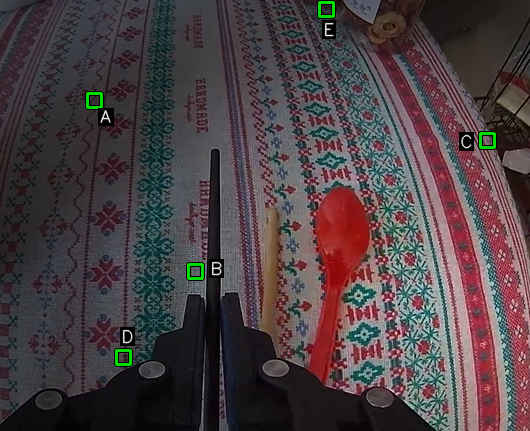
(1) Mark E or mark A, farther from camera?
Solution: It would be mark E.
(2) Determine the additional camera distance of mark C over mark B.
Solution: 5 cm, approximately.
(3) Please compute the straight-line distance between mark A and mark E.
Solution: My estimate is 19 cm.
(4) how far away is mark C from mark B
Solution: About 21 cm.
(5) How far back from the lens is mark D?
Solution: Looks like 13 cm.
